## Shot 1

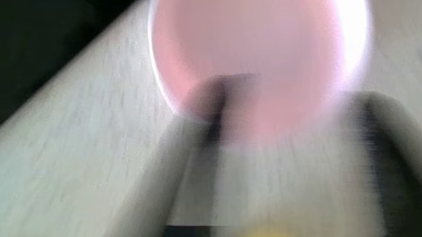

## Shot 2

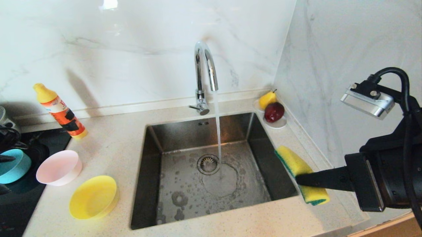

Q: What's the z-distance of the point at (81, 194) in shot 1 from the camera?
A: The point at (81, 194) in shot 1 sits about 29.5 centimetres away.
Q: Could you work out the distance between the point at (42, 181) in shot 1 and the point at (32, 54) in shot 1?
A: I get 7.9 centimetres.
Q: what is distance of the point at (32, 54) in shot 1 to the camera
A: The depth is 26.6 centimetres.
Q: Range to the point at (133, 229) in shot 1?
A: 30.7 centimetres from the camera.
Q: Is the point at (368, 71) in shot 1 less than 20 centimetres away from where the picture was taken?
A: No.
